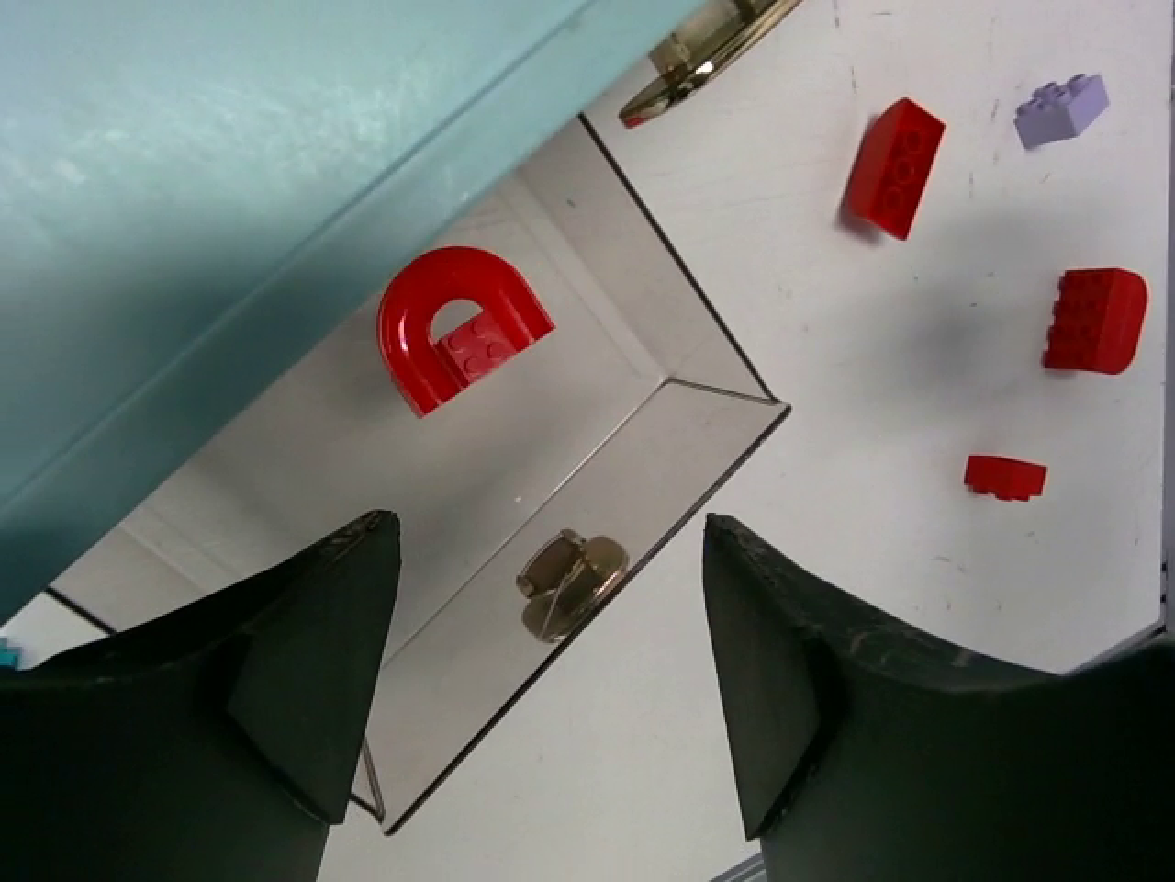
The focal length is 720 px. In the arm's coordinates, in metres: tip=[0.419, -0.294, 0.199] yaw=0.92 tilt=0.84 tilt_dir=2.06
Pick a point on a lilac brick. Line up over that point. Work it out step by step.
Lilac brick: pixel (1058, 111)
Where the gripper would land: (386, 433)
Error right in the image: about 0.368 m
Error up in the image: about 0.169 m
Image right, in the arm's axes = (cos(yaw), sin(yaw)) = (cos(0.92), sin(0.92)) = (0.606, 0.796)
Image up, in the arm's axes = (-sin(yaw), cos(yaw)) = (-0.796, 0.606)
Move = error right * image right + error up * image up = 0.368 * (0.606, 0.796) + 0.169 * (-0.796, 0.606) = (0.088, 0.395) m
Target = tip + move = (0.419, -0.294) + (0.088, 0.395) = (0.507, 0.101) m
Distance to move = sqrt(0.088^2 + 0.395^2) = 0.405 m
Lined up already (within 0.02 m)? 0.405 >= 0.02, so no
